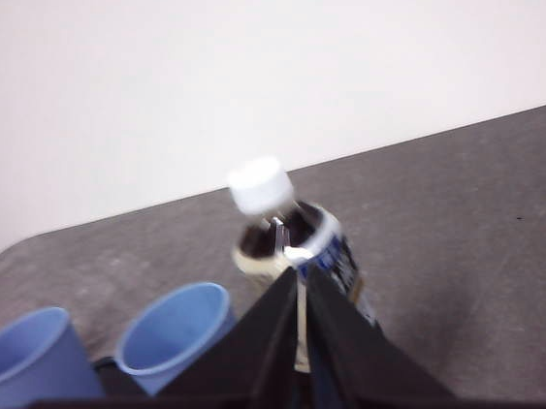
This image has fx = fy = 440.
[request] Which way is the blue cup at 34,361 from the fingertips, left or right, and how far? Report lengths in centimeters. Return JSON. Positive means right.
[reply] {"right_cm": -20.3}
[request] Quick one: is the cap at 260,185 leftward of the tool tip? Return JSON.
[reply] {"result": true}
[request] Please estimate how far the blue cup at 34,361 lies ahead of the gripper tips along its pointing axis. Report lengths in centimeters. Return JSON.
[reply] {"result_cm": 15.6}
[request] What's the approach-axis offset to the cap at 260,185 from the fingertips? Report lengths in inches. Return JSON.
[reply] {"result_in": 4.1}
